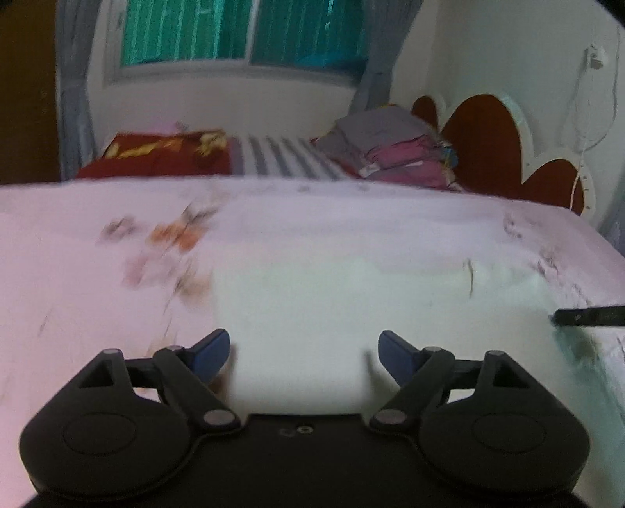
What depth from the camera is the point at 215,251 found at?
9.78 inches

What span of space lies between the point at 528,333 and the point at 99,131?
1960mm

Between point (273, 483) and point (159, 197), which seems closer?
point (273, 483)

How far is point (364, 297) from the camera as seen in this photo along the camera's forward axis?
0.234m

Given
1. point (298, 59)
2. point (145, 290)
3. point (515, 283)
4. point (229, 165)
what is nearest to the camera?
point (145, 290)

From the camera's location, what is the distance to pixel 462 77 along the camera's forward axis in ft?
4.173

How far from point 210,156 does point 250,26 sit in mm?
1019

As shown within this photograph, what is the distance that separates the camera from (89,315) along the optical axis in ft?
0.540

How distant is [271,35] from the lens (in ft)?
4.245

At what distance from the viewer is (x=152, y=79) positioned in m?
1.205

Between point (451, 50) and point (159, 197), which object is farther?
point (451, 50)

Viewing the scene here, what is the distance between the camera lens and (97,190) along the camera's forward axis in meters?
0.305

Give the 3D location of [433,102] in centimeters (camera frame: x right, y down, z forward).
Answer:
(78.1, -100.9, 147.3)

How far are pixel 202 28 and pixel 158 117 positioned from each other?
23.40 inches

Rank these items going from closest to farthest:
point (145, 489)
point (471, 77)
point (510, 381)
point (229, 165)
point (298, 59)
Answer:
point (145, 489) < point (510, 381) < point (229, 165) < point (471, 77) < point (298, 59)

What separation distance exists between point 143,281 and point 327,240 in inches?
6.93

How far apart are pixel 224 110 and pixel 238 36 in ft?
1.566

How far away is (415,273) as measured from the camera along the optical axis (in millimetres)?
272

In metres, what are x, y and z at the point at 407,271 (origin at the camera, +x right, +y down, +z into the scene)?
(0.098, 0.006, 0.273)

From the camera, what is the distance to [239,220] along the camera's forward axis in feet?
0.966

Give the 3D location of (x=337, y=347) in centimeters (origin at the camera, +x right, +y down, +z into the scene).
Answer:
(2.0, 5.5, 18.9)

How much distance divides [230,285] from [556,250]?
1.940 feet

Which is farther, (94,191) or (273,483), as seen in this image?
(94,191)
